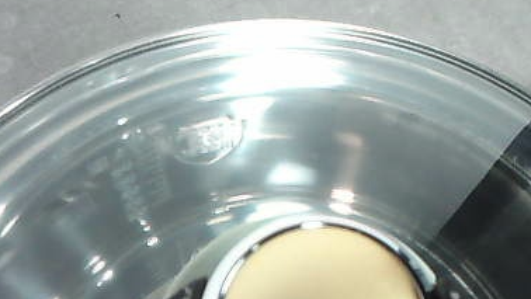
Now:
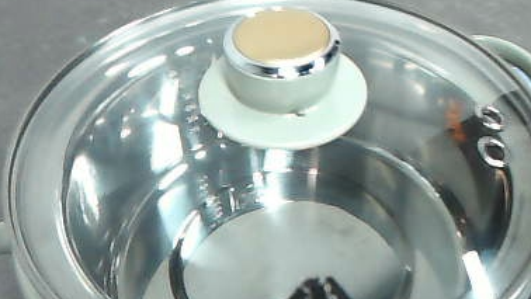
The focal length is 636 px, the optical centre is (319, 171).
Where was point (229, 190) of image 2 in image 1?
hidden
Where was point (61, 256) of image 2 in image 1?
out of view
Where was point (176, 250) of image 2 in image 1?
out of view
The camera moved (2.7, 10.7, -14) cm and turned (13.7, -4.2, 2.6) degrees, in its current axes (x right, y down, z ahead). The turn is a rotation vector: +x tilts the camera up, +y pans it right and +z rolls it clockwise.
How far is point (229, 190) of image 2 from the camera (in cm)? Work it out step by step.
Match in image 1: hidden, so can't triangulate
Depth ≈ 39.9 cm
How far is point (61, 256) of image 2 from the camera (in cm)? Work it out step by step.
Match in image 1: out of view, so can't triangulate
Depth ≈ 25.1 cm
